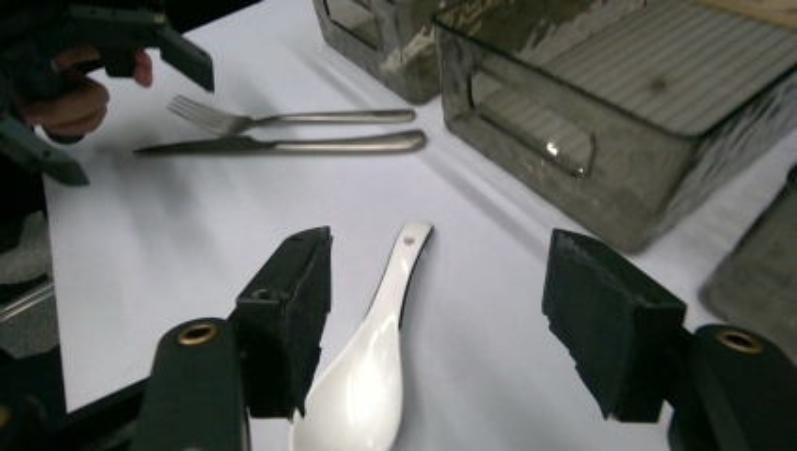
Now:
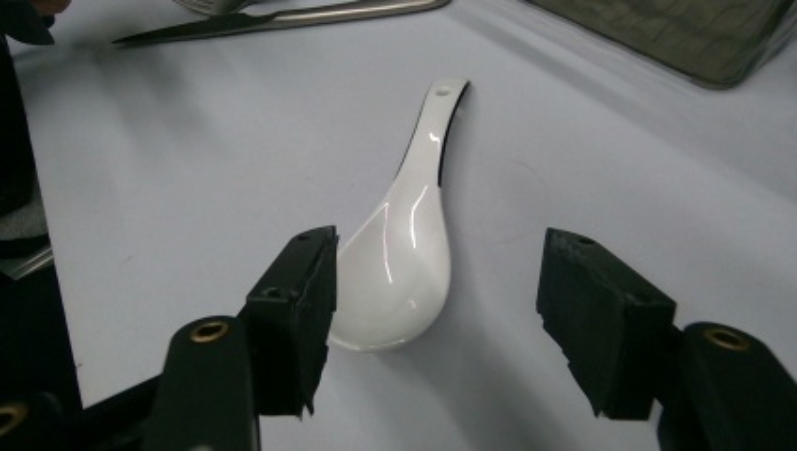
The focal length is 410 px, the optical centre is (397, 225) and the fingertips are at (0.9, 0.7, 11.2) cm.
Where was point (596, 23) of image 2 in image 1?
[538, 183]
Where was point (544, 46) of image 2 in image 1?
[497, 198]
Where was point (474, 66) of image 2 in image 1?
[439, 212]
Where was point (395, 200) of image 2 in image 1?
[364, 336]
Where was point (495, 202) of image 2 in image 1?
[445, 343]
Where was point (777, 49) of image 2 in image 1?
[670, 224]
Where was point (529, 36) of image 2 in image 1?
[485, 188]
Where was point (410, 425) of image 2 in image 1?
out of view
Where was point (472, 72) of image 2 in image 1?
[437, 217]
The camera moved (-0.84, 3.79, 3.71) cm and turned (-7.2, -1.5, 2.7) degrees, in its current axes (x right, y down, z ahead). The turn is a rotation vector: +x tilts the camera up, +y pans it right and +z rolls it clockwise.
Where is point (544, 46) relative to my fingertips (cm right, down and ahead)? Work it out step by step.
Match in image 1: (497, 198)
Lens distortion: small
Corrected for the turn = (497, 198) rotated by (7.2, 1.5, -2.7) degrees = (508, 140)
Parallax in y = 140 - 46 = 94 px
Pixels from centre = 140 - 225 = -85 px
Depth = (focal length * move down - pixels from centre * move ahead) / parallax = (410 * 3.79 - (-85) * 3.71) / 94 = (1553.9 - (-315.35)) / 94 = 1869.25 / 94 = 19.9 cm
Right of the camera = (x - centre x) * depth / focal length = (544 - 397) * 19.9 / 410 = 7.1 cm
Down from the camera = (y - centre y) * depth / focal length = (46 - 225) * 19.9 / 410 = -8.7 cm
Offset = (right, down, depth) - fingertips = (7.1, -8.7, 19.9) - (0.9, 0.7, 11.2) = (6.2, -9.4, 8.7) cm
Between the fingers? no
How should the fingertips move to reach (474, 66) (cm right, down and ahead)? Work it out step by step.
Match in image 1: (439, 212)
Lens distortion: small
Corrected for the turn = (439, 212) rotated by (7.2, 1.5, -2.7) degrees = (449, 158)
Parallax in y = 158 - 66 = 92 px
Pixels from centre = 158 - 225 = -67 px
Depth = (focal length * move down - pixels from centre * move ahead) / parallax = (410 * 3.79 - (-67) * 3.71) / 92 = (1553.9 - (-248.57)) / 92 = 1802.47 / 92 = 19.6 cm
Right of the camera = (x - centre x) * depth / focal length = (474 - 397) * 19.6 / 410 = 3.7 cm
Down from the camera = (y - centre y) * depth / focal length = (66 - 225) * 19.6 / 410 = -7.6 cm
Offset = (right, down, depth) - fingertips = (3.7, -7.6, 19.6) - (0.9, 0.7, 11.2) = (2.8, -8.3, 8.4) cm
Between the fingers? no
